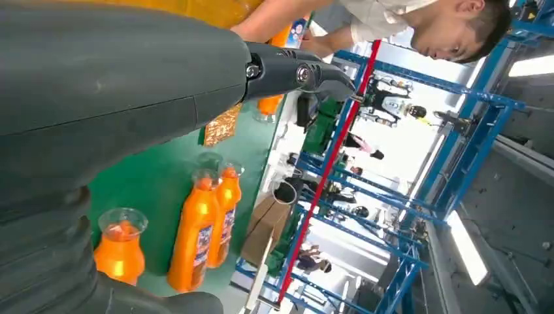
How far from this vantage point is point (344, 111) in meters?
2.693
